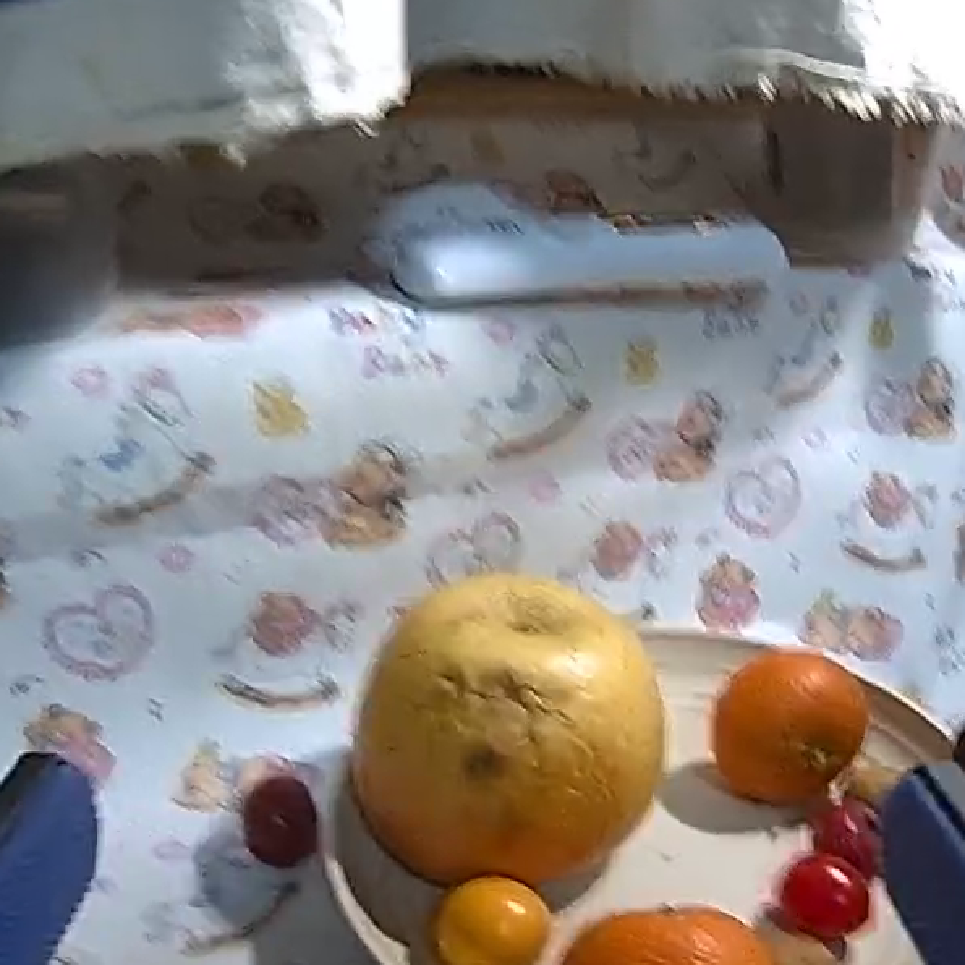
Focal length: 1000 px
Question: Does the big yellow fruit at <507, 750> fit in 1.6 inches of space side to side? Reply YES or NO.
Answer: NO

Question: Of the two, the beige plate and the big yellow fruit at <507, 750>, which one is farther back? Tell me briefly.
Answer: The beige plate is further away.

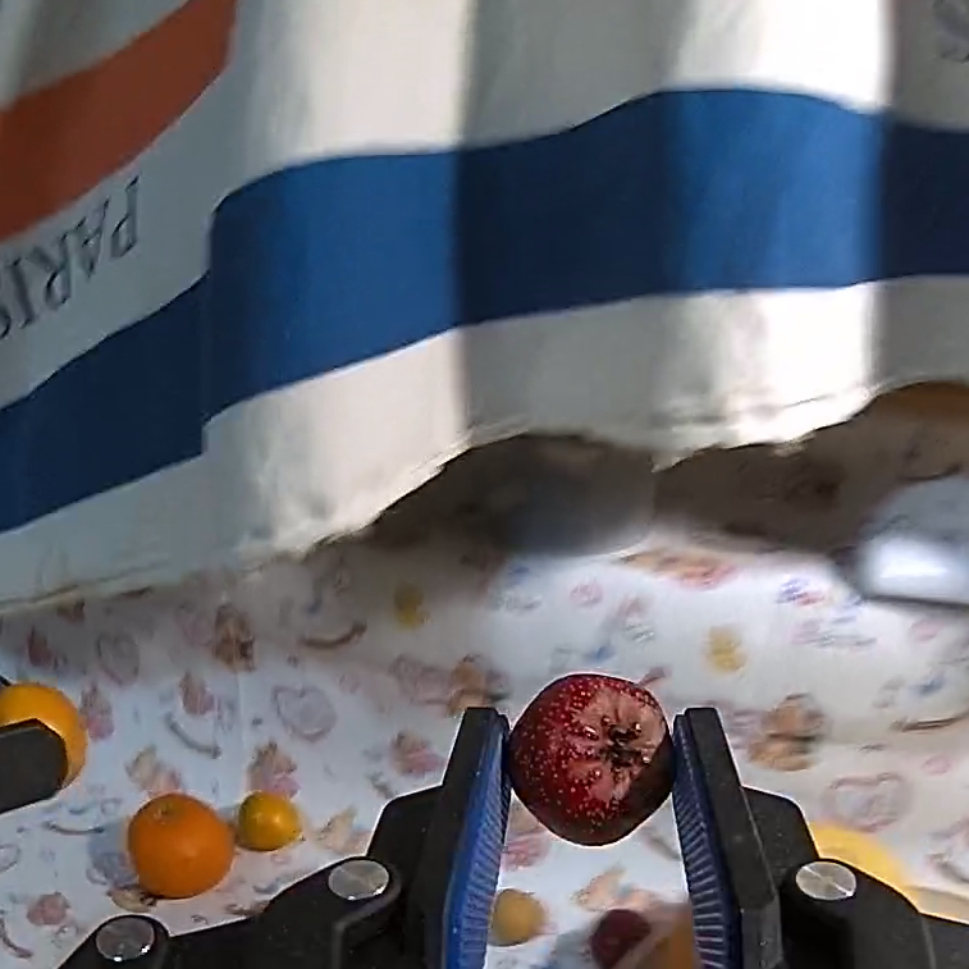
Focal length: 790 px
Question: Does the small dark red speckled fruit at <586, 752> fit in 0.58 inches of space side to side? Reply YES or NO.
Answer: NO

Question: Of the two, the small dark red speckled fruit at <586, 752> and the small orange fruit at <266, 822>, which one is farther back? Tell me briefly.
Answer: The small orange fruit is further away.

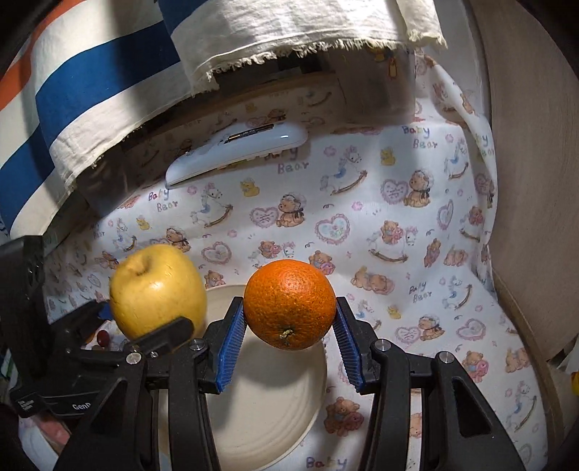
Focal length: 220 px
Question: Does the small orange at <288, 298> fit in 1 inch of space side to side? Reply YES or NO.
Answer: NO

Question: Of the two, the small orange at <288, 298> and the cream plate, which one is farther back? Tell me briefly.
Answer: The cream plate is further away.

